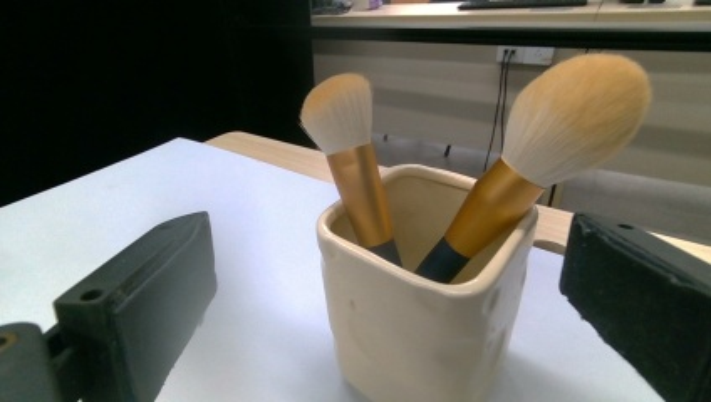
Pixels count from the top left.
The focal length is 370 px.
Operator: Which is nearest the camera out of point <133, 103> and point <49, 283>?
Robot: point <49, 283>
Operator: Distance, point <574, 146> to point <596, 196> in millimeters?
Robot: 1537
Operator: Could you estimate how far point <596, 196> is from the camera in millimeters?
Robot: 1401
Operator: please estimate depth for point <646, 330>
Give it in millimeters.
Robot: 69
Operator: What's the range from the camera to point <654, 67> in millimeters?
Robot: 1036
Operator: Which is the closer of the two, point <574, 146> or point <557, 312>?
Robot: point <574, 146>
Operator: Any idea how far point <133, 103> is from point <557, 312> in millimeters?
Robot: 1389
